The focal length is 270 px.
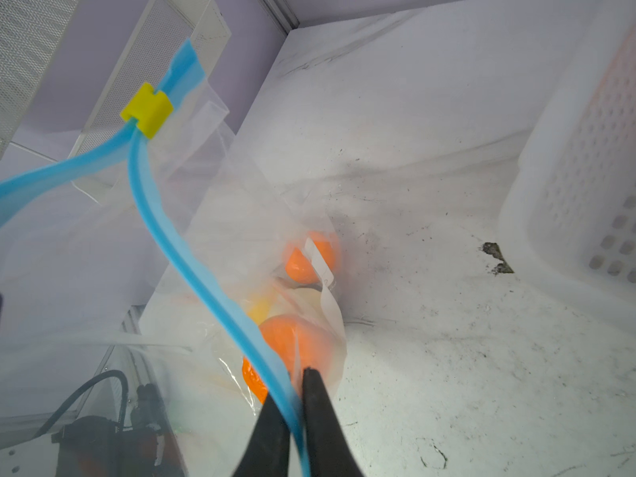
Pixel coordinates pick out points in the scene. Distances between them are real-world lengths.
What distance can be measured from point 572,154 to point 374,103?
25.5cm

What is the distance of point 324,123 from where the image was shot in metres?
0.430

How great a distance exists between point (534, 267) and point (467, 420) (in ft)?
0.486

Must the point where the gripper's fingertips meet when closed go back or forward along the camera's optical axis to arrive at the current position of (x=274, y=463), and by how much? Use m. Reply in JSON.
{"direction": "back", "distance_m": 0.036}

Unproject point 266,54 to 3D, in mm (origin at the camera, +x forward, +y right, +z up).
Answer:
(582, -117, 386)

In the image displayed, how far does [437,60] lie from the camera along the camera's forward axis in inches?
13.81

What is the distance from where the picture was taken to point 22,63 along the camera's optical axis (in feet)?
0.886

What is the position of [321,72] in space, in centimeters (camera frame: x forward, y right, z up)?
(47.2, 0.4, 27.6)

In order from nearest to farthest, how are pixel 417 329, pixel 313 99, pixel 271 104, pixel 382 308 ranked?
pixel 417 329 < pixel 382 308 < pixel 313 99 < pixel 271 104

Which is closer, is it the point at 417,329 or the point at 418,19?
the point at 417,329

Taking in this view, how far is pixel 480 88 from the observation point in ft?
1.018

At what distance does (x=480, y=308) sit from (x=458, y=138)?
6.64 inches

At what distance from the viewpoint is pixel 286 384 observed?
3.22 inches

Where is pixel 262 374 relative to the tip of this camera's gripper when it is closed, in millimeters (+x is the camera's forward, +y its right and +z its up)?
(-21, -5, 13)

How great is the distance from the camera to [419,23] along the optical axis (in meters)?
0.383

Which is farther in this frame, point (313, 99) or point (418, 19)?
point (313, 99)

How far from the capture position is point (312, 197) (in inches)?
15.62

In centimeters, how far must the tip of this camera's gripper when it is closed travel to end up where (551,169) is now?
18.6

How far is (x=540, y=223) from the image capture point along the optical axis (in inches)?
7.01

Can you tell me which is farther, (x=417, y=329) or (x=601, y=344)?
(x=417, y=329)

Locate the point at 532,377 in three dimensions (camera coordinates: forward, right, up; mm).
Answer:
(223, 161, -98)

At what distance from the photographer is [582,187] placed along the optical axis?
205 mm

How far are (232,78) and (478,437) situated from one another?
2.112 ft

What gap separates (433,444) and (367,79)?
0.421 metres

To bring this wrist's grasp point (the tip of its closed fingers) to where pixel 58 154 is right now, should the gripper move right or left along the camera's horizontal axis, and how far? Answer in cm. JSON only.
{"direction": "left", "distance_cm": 42.8}

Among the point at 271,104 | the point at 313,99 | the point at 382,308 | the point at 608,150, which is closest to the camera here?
the point at 608,150

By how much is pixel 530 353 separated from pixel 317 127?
1.211ft
